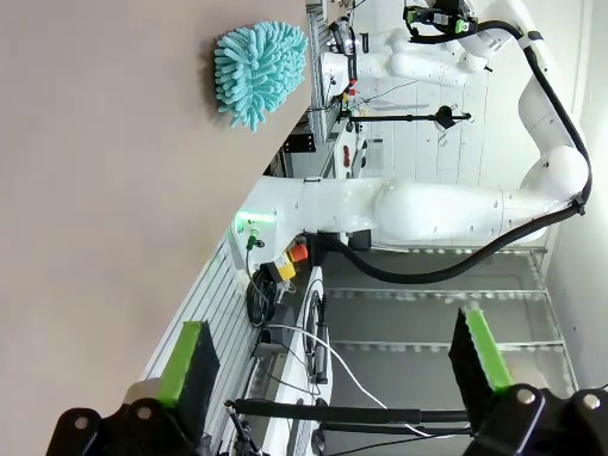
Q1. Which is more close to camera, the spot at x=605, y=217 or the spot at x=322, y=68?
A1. spot at x=322, y=68

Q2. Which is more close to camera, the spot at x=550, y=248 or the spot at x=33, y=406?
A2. spot at x=33, y=406

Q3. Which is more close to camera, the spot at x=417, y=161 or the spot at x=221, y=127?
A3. spot at x=221, y=127

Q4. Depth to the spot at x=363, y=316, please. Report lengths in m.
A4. 3.81

